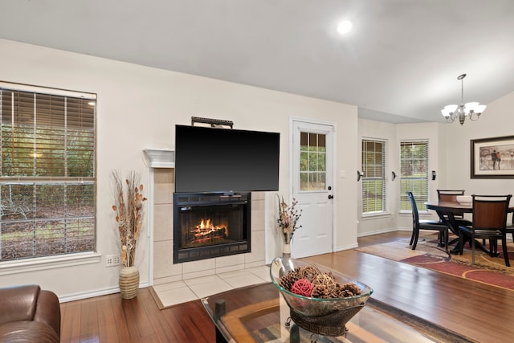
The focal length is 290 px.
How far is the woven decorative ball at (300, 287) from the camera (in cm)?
144.7
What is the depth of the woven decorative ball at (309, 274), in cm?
161.7
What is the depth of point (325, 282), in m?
1.475
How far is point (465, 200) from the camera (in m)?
4.590
